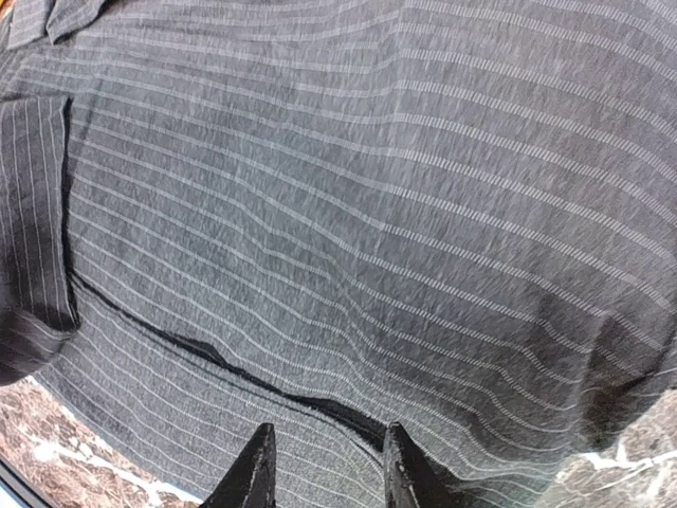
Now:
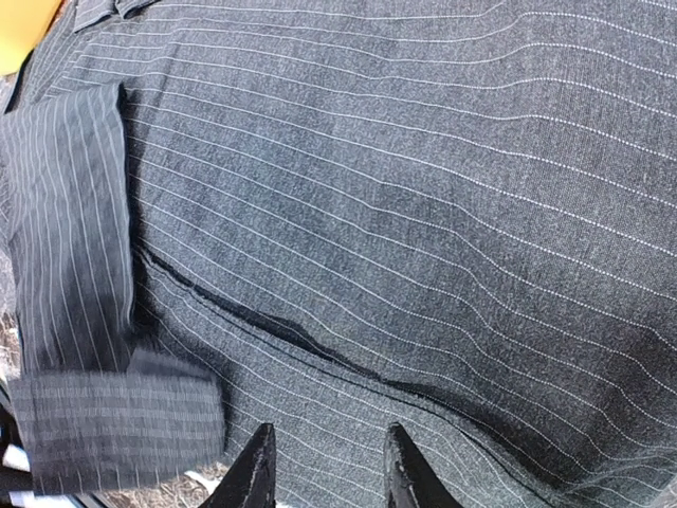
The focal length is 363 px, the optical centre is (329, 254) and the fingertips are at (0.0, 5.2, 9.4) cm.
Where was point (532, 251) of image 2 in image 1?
[386, 304]
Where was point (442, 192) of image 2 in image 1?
[316, 245]
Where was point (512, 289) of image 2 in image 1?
[374, 331]
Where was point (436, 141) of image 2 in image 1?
[312, 200]
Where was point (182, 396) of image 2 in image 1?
[113, 407]
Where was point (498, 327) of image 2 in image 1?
[368, 359]
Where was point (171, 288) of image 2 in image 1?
[102, 311]
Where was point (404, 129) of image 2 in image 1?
[289, 184]
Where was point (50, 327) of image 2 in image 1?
out of view
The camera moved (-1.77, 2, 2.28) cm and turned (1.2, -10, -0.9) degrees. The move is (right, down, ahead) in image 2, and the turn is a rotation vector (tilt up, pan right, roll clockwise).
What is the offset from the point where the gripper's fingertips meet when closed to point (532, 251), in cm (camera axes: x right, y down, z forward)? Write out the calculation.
Match in image 1: (386, 304)
Lens distortion: too large to triangulate
Depth ≈ 9.0 cm
Right of the camera ≈ 5.7 cm
Down from the camera ≈ -0.1 cm
Offset = (right, down, depth) - fingertips = (5.7, -0.1, 9.0) - (0.0, 5.2, 9.4) = (5.7, -5.3, -0.4) cm
Between the fingers? no
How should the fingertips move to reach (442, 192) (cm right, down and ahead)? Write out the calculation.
Match in image 1: (316, 245)
Lens distortion: too large to triangulate
Depth ≈ 11.4 cm
Right of the camera ≈ 3.7 cm
Down from the camera ≈ -2.1 cm
Offset = (right, down, depth) - fingertips = (3.7, -2.1, 11.4) - (0.0, 5.2, 9.4) = (3.7, -7.3, 2.0) cm
Between the fingers? no
